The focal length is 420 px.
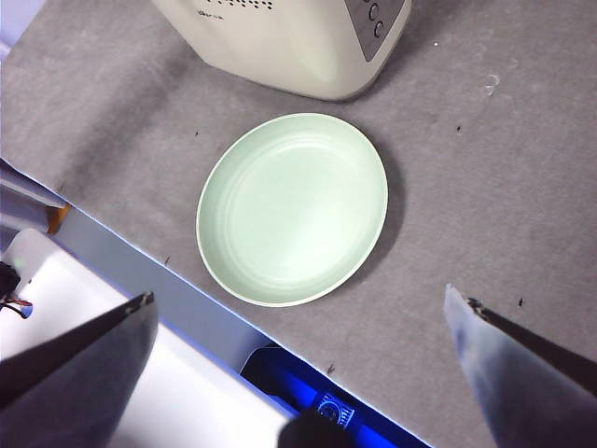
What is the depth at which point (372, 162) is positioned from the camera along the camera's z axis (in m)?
0.386

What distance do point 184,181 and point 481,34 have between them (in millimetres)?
350

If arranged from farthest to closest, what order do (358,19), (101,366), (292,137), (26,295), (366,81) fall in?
(26,295) > (292,137) > (366,81) > (358,19) > (101,366)

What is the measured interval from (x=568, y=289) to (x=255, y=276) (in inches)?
10.41

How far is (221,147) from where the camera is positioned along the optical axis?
1.602 ft

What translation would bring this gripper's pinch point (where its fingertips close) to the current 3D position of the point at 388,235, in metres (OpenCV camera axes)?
(0.075, -0.014, 0.246)

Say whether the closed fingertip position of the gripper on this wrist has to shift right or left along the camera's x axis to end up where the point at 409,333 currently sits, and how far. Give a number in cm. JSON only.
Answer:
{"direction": "right", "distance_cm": 8.5}

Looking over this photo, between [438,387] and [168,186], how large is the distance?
0.359 m

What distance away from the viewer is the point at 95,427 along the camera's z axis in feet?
0.317

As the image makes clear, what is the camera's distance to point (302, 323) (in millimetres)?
384

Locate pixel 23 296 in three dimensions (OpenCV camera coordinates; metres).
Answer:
(-0.358, 0.094, 0.535)

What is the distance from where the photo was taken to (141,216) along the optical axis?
1.633ft

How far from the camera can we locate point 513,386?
100 mm

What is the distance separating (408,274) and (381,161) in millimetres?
103

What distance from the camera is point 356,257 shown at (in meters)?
0.368

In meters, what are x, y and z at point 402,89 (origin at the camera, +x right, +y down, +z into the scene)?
(0.097, -0.134, 0.422)

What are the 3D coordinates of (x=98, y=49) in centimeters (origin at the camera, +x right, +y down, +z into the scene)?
(-31.1, -25.9, 63.4)

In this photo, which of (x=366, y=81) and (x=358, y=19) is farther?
(x=366, y=81)

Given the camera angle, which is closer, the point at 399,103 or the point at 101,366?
the point at 101,366

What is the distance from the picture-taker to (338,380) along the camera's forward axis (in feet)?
1.169

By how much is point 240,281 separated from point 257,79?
0.226 metres

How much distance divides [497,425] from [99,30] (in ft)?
2.437

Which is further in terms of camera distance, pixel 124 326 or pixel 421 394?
pixel 421 394

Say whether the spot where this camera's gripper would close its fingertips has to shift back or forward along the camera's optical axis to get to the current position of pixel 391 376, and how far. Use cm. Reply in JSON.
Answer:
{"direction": "forward", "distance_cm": 20.8}

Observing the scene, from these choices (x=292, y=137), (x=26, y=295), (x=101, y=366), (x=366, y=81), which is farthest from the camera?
(x=26, y=295)

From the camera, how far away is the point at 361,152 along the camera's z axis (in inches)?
15.66

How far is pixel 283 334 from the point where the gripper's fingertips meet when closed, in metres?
0.266
